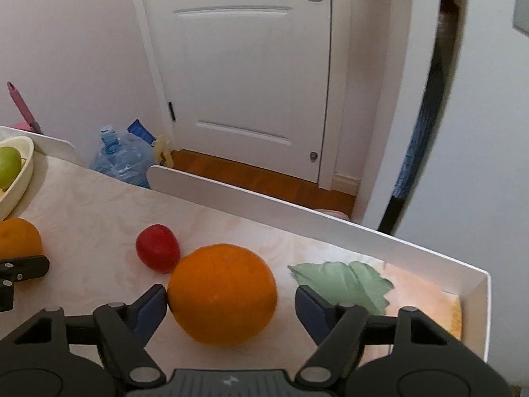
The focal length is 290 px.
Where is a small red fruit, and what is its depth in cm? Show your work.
Position in the image: (157, 243)
Opposite edges: (144, 263), (174, 234)
Span in the image = √((174 - 144)² + (263 - 234)²) = 42 px
Physical span ≈ 2.9 cm
Distance = focal length · physical span / span in the image = 290 · 2.9 / 42 = 20.0 cm
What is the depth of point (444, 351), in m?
0.054
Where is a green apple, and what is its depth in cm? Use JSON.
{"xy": [3, 162], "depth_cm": 26.0}
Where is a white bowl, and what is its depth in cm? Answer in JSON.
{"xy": [9, 199], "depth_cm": 24.6}
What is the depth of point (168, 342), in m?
0.168
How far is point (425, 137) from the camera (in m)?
0.173
